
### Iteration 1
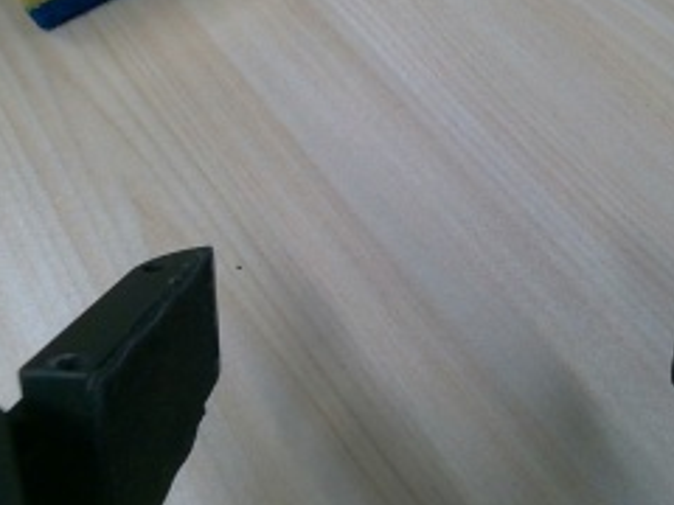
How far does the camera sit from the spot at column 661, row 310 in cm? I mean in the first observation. 12.4 centimetres
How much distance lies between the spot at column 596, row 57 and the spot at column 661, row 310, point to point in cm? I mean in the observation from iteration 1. 6.6 centimetres

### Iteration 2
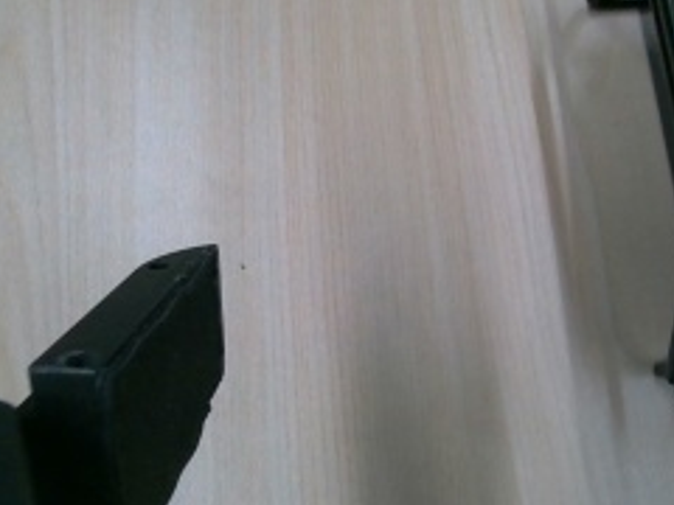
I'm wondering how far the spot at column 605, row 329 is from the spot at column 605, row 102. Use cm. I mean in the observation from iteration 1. 5.7 centimetres
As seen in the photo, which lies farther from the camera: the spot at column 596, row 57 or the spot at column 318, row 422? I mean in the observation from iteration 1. the spot at column 596, row 57
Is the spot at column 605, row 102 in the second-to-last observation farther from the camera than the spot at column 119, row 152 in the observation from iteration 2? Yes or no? no
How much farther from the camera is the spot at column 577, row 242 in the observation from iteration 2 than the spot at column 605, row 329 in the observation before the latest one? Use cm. 3.5 centimetres
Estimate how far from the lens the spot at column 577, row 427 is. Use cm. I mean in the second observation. 15.0 centimetres
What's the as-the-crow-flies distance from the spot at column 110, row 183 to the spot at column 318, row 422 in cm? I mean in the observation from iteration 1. 7.6 centimetres
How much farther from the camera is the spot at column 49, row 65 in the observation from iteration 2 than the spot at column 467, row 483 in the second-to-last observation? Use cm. 6.3 centimetres
